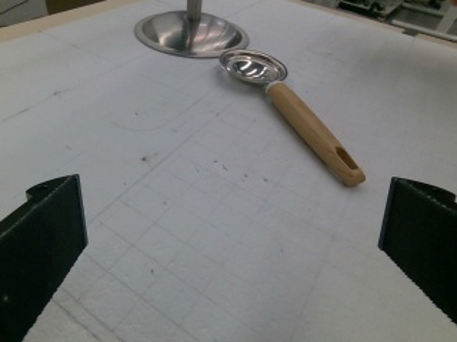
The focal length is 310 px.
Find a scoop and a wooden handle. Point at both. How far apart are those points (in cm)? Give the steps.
Scoop: at (257, 67), depth ~ 34.0 cm
Wooden handle: at (312, 130), depth ~ 25.1 cm
Gap in the image plane ~ 8.5 cm
Depth gap = 34.0 - 25.1 = 8.9 cm
Straight-line distance = sqrt(gap in the image plane**2 + depth gap**2) = sqrt(8.5**2 + 8.9**2) = 12.3 cm
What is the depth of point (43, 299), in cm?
7.0
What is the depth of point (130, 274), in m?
0.162
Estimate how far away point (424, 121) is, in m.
0.311
